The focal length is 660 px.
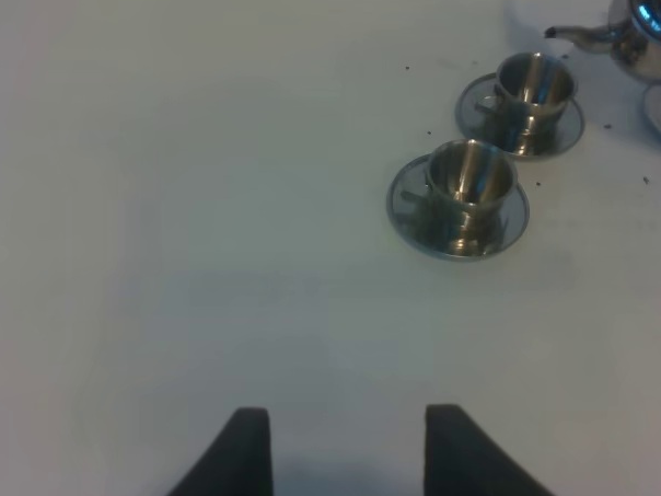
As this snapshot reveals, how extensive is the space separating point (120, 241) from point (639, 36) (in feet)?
1.141

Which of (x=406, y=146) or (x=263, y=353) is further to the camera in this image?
(x=406, y=146)

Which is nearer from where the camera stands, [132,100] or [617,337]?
[617,337]

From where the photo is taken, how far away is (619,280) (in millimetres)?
425

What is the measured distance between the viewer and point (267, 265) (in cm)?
42.3

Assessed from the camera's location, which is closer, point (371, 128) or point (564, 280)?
point (564, 280)

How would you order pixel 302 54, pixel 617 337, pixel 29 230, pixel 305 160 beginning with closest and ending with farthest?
1. pixel 617 337
2. pixel 29 230
3. pixel 305 160
4. pixel 302 54

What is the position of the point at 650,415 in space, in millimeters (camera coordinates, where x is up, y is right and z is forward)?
(-94, 179, 374)

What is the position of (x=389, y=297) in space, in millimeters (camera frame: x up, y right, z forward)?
(-31, 37, 413)

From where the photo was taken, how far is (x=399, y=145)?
48.7 cm

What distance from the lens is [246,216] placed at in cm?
44.5

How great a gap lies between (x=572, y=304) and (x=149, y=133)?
1.030ft

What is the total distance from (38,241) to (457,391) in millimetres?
277

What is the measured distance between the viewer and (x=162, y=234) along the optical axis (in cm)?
43.4

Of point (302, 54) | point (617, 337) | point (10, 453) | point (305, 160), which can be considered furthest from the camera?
point (302, 54)

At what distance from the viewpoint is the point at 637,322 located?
0.408 m

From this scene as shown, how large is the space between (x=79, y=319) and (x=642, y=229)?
0.367m

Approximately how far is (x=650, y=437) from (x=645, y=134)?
0.239 meters

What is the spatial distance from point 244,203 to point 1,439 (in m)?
0.200

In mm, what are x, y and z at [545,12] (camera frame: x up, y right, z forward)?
(203, 185, 580)

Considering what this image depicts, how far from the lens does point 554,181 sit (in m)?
0.471

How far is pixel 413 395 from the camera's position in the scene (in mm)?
376

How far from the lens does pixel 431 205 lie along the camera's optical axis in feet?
1.379
